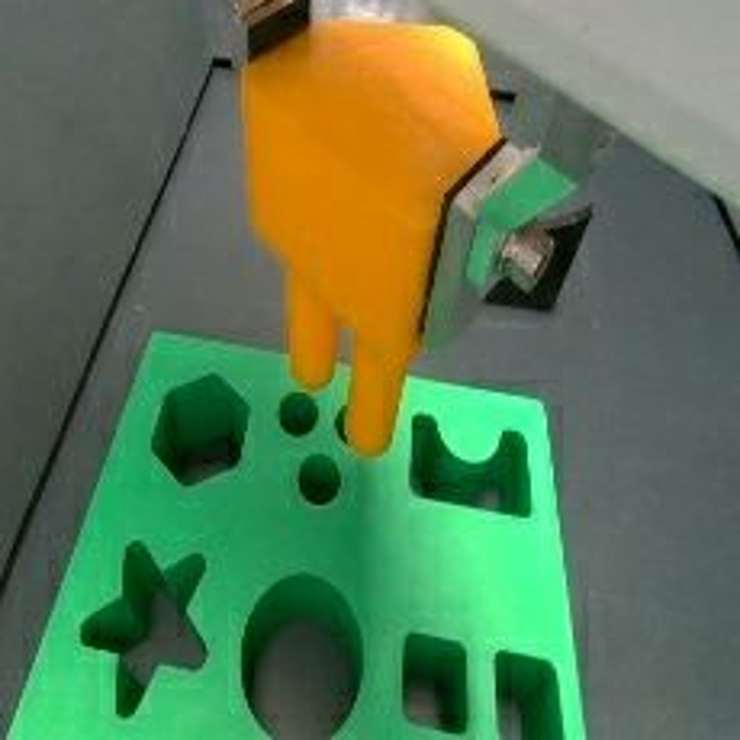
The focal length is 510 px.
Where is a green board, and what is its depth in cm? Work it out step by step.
Pixel: (233, 493)
Endpoints: (82, 537), (558, 537)
Size in the image = 558 - 82 = 476 px
Physical size: about 22.9 cm
Depth = focal length * physical size / size in the image = 510 * 22.9 / 476 = 24.5 cm
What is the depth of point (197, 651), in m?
0.258
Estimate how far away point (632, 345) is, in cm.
36.9
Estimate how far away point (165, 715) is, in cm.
20.2
